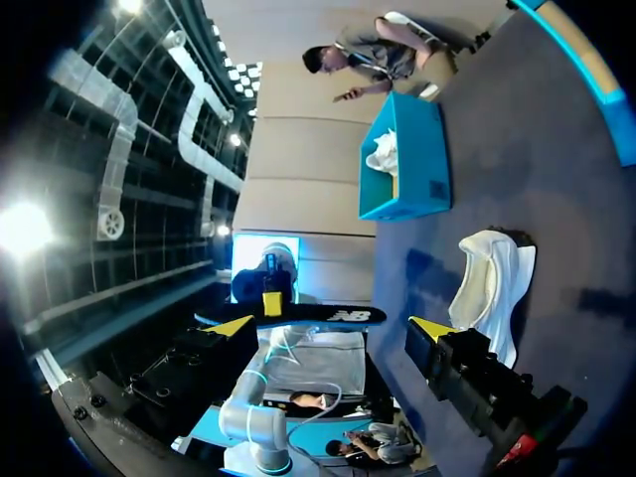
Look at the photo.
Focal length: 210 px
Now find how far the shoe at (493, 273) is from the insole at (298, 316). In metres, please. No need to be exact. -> 0.3 m.
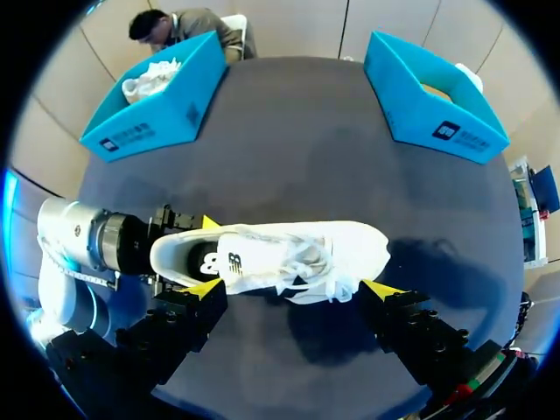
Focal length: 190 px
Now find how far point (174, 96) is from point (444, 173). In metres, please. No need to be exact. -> 0.6 m.
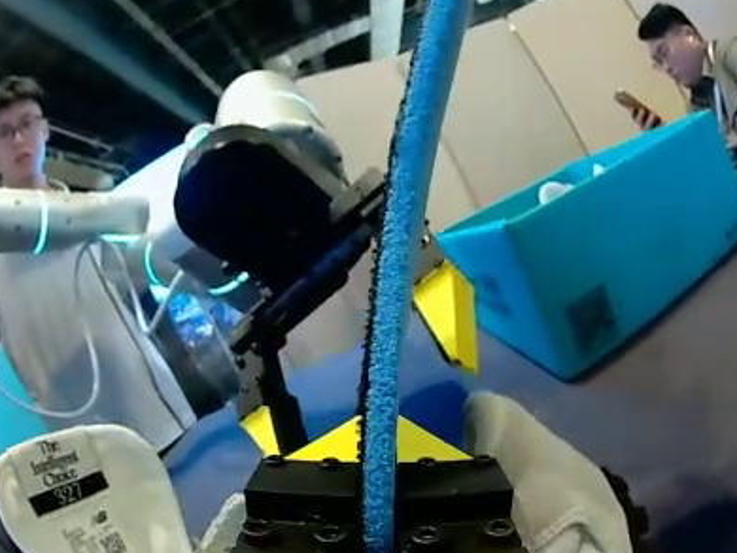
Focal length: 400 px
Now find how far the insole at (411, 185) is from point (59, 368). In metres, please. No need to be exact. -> 0.8 m.
